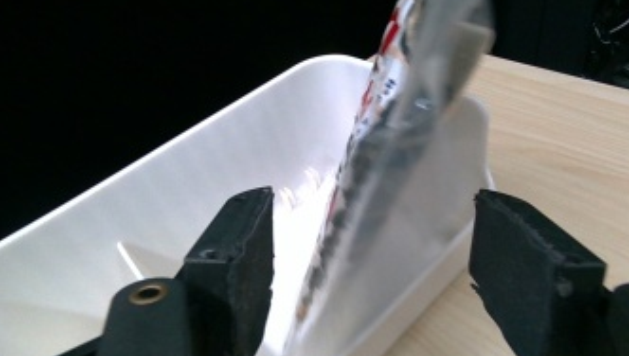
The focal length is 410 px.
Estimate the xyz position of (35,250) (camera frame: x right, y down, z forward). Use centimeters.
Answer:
(-14.2, 3.7, 21.4)

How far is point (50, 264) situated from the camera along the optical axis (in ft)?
0.72

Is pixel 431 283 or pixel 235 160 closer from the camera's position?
pixel 431 283

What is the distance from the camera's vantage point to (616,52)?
127.0cm

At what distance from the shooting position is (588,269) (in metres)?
0.07

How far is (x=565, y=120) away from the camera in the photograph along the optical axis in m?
0.30

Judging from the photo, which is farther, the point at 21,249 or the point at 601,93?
the point at 601,93

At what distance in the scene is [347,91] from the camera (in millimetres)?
300

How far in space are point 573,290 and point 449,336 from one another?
0.518 feet

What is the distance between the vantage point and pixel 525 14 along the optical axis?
3.729ft

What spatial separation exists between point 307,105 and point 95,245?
0.17m

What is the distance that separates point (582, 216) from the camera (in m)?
0.24

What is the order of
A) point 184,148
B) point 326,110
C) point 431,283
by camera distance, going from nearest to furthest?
1. point 431,283
2. point 184,148
3. point 326,110

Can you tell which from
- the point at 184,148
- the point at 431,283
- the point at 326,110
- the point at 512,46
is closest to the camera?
the point at 431,283

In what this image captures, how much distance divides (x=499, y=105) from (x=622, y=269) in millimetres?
167

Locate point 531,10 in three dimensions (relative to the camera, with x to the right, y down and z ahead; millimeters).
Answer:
(603, -466, 1120)

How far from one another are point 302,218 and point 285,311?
0.08 m

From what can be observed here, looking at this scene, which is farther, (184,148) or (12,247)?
(184,148)

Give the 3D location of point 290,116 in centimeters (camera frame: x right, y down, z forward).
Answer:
(-1.7, -4.5, 30.1)

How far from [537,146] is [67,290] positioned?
1.033ft

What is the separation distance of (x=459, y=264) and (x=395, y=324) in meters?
0.05

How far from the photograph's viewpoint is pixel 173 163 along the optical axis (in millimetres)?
254

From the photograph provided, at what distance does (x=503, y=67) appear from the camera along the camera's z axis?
0.38 meters
